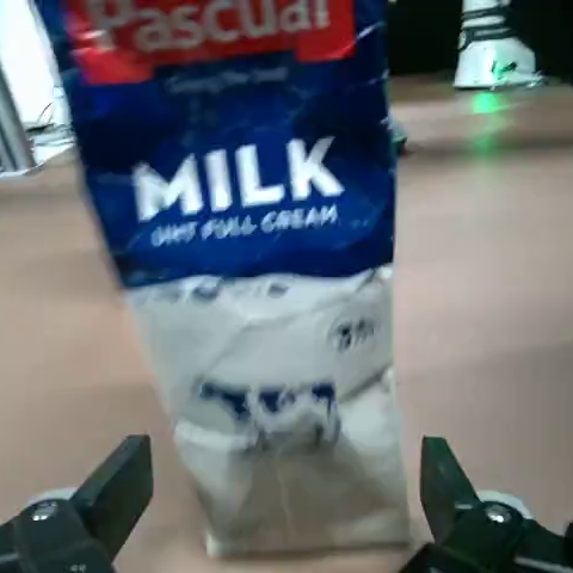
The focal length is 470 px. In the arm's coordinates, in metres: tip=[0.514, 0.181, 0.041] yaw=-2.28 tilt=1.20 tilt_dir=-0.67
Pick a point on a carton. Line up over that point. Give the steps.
Carton: pixel (251, 275)
Going straight down, the gripper lands at: (289, 443)
Gap right in the image ≈ -0.002 m
Gap up in the image ≈ -0.003 m
Image right, in the arm's axes = (cos(yaw), sin(yaw)) = (cos(-2.28), sin(-2.28)) = (-0.651, -0.759)
Image up, in the arm's axes = (-sin(yaw), cos(yaw)) = (0.759, -0.651)
Move = gap right × image right + gap up × image up = -0.002 × (-0.651, -0.759) + (-0.003) × (0.759, -0.651) = (-0.001, 0.003) m
Goal = tip + move = (0.514, 0.181) + (-0.001, 0.003) = (0.513, 0.184) m
Distance to move = √((-0.001)² + 0.003²) = 0.003 m
Lined up already (within 0.02 m)? 0.003 < 0.02, so yes
